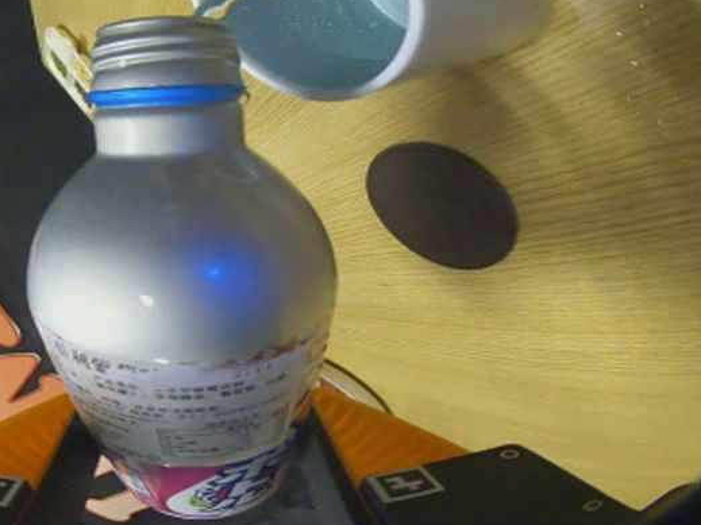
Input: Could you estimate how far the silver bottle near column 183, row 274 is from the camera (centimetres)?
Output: 6.9cm
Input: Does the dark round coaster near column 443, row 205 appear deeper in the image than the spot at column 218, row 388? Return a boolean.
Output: True
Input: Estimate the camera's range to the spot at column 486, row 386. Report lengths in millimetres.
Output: 298mm
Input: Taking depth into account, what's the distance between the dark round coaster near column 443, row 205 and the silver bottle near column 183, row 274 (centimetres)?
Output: 17.2cm
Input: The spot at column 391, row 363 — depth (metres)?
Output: 0.385m
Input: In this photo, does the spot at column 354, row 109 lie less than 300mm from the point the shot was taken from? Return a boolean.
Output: True
